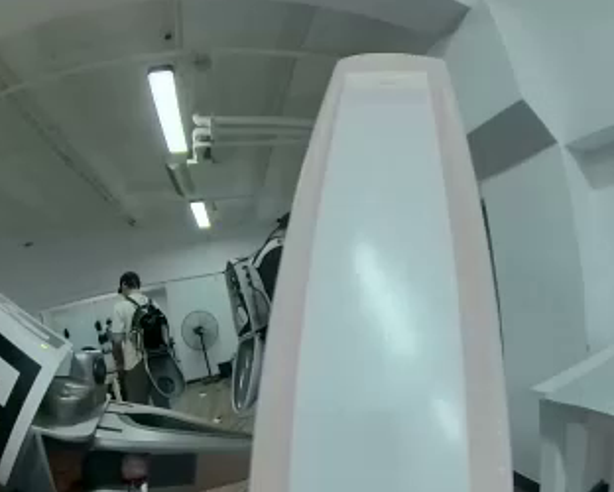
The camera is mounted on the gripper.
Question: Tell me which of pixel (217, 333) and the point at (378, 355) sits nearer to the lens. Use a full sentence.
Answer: Of the two, pixel (217, 333) and the point at (378, 355), the one nearest the camera is the point at (378, 355).

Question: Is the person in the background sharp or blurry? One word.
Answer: Blurry

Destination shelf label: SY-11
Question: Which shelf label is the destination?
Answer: The destination shelf label is SY-11.

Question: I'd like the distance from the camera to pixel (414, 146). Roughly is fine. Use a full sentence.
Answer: In this image, the depth of pixel (414, 146) is roughly 0.10 meters.

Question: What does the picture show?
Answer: A long, pale, tapered object fills the foreground of a white-walled room with ceiling lights, a standing fan and a person wearing a backpack.

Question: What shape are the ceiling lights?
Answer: They are long and narrow, like straight bars.

